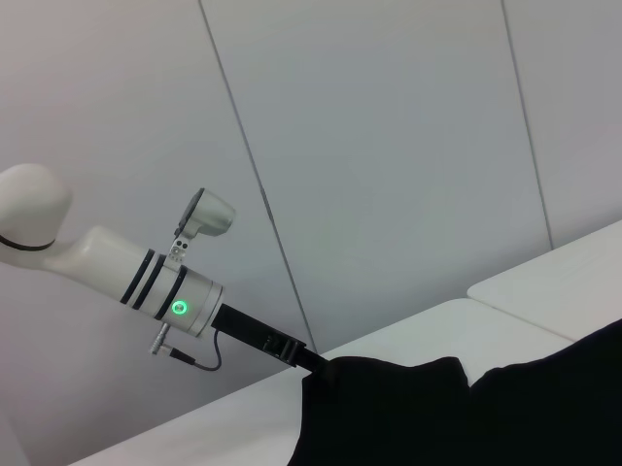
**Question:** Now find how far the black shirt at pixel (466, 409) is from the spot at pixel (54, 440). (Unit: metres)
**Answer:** 0.524 m.

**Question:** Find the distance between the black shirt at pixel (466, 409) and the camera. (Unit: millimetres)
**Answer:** 543 mm.

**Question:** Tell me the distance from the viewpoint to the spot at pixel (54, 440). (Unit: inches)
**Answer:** 29.7 in.

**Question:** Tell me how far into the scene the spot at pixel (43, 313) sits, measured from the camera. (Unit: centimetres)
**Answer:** 72.0 cm.

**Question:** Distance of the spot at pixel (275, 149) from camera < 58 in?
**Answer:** Yes.

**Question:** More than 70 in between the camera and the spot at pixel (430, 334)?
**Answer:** No.

